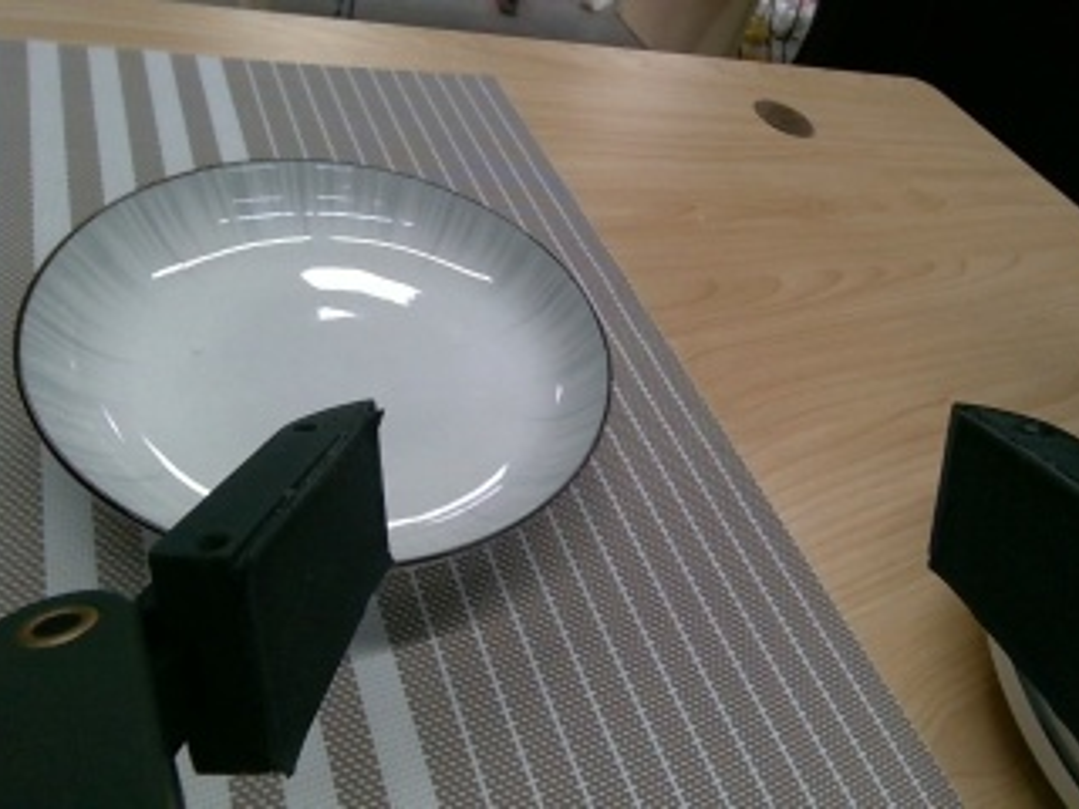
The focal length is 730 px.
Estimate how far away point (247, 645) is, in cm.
6.4
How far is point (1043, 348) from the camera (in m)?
0.430
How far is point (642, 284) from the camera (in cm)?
34.8
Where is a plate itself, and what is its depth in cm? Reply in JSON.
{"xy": [278, 291], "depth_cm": 27.0}
